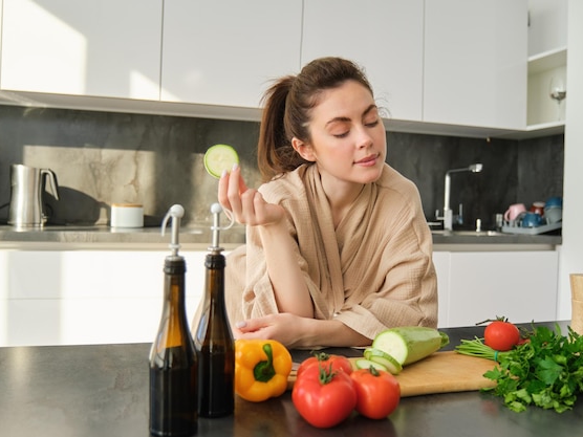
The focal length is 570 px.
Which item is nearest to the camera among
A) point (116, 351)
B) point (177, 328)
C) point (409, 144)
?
point (177, 328)

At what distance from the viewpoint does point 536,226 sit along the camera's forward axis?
3.22 m

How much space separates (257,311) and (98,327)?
1349 millimetres

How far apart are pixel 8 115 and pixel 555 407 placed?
2.91 metres

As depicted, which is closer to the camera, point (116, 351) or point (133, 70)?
point (116, 351)

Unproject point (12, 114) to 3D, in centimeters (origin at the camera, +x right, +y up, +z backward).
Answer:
(-145, 54, -295)

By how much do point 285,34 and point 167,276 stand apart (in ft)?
7.85

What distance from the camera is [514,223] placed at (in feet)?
11.1

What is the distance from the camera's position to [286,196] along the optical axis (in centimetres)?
155

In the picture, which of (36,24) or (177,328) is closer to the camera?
(177,328)

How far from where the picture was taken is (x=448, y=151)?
368 cm

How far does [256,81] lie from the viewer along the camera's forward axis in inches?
112

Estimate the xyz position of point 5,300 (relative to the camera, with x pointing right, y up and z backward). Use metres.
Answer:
(-1.19, -0.34, -2.37)

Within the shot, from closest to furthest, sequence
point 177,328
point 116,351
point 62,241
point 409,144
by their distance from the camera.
point 177,328
point 116,351
point 62,241
point 409,144

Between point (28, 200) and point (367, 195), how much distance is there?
185cm

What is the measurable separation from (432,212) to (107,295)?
6.89 feet

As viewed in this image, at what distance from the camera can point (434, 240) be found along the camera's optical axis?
286 centimetres

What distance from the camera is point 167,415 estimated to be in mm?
709

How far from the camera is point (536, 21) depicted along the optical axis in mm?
3537

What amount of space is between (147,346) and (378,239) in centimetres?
70

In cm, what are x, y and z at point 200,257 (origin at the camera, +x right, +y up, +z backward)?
(-41, -18, -258)

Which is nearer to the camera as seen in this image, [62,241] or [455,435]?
[455,435]

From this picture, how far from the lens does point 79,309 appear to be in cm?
244
